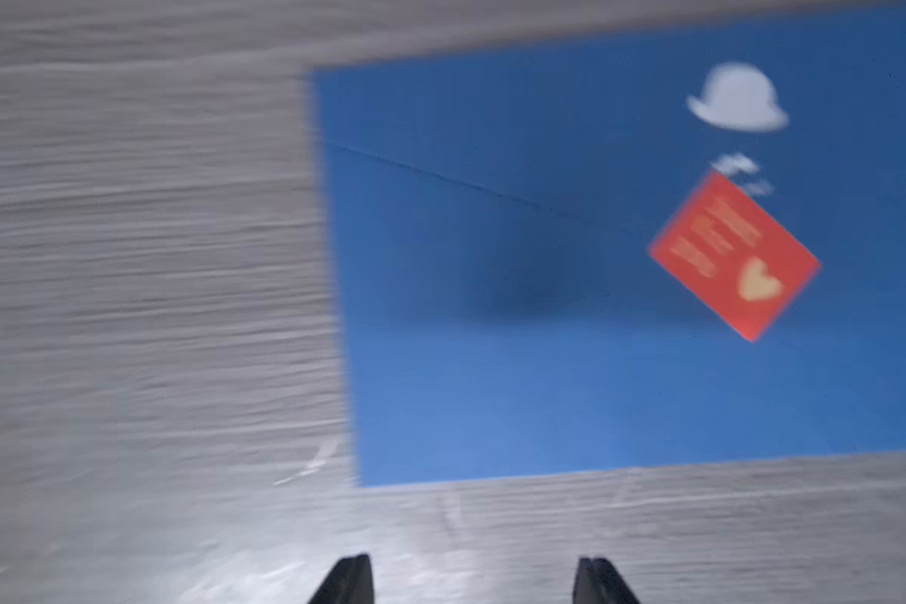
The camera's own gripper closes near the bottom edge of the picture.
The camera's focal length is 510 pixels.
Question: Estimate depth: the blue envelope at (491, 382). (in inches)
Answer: The blue envelope at (491, 382) has a depth from the camera of 5.7 inches.

